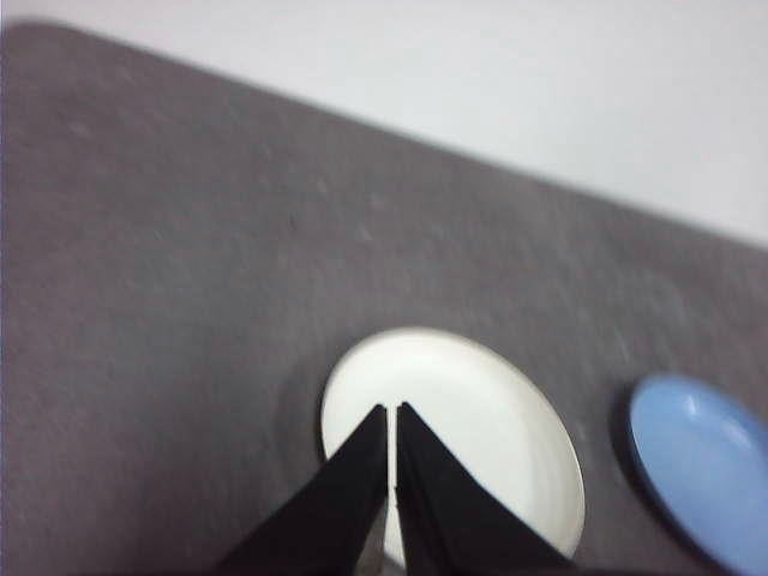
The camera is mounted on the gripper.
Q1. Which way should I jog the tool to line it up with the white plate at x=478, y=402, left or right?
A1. right

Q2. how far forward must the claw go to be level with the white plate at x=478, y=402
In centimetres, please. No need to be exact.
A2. 29

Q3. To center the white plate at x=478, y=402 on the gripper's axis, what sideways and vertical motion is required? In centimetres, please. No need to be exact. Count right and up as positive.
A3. (7, -18)

